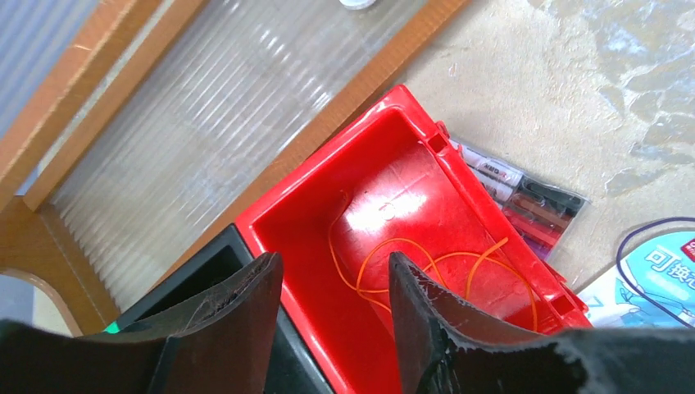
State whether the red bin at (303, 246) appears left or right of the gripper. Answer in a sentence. To grasp the red bin at (303, 246), the jaws have to slide left.
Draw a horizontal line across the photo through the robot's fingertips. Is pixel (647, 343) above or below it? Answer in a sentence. Pixel (647, 343) appears below the robot's fingertips in the photo.
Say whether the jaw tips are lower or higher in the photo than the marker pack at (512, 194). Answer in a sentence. In the photo, the jaw tips appear lower than the marker pack at (512, 194).
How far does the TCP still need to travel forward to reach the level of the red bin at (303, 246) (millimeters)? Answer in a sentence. Only counting the approach direction, the red bin at (303, 246) is forward of the fingertip plane by 49 millimeters.
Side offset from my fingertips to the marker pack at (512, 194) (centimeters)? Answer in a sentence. The off-center distance of the marker pack at (512, 194) from the gripper centerline is 11.2 centimeters to the right.
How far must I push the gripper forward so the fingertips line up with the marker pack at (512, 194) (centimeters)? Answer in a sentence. The approach depth from the fingertips to the marker pack at (512, 194) is about 7.6 centimeters.
